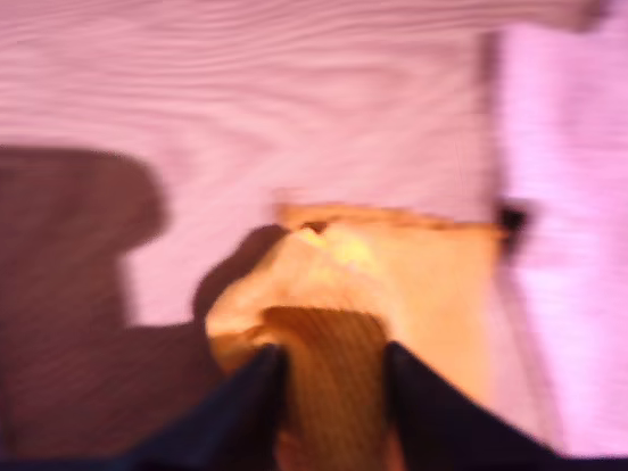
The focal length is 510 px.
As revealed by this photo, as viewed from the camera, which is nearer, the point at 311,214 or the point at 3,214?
the point at 3,214

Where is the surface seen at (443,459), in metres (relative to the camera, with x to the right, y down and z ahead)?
(0.022, 0.039, 0.089)

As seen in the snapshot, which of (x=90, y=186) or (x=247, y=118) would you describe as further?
(x=247, y=118)

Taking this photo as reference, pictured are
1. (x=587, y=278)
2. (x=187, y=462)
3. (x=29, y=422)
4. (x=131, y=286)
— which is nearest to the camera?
(x=187, y=462)

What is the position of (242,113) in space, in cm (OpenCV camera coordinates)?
(-2.6, -4.5, 19.2)

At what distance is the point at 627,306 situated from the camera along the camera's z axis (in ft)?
0.704

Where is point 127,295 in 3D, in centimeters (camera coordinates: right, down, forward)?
(-5.6, 1.8, 15.6)

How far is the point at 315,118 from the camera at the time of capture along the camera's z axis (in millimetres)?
207

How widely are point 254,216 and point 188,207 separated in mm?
23

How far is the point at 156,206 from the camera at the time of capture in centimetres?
16.8

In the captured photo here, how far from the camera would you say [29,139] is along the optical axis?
15.6 centimetres

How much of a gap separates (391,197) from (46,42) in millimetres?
135

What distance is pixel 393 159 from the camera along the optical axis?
22.0 centimetres

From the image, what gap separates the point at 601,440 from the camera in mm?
198

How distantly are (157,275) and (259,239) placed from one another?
3.8 centimetres

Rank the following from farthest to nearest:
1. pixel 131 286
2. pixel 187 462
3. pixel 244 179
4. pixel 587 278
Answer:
pixel 587 278
pixel 244 179
pixel 131 286
pixel 187 462

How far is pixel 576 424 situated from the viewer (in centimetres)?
20.0

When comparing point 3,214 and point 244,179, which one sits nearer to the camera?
point 3,214

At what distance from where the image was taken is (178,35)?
0.620 feet

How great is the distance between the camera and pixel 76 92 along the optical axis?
0.166m

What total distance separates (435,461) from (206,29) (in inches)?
6.63

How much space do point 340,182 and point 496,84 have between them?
0.307ft

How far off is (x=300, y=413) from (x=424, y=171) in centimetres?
13.6
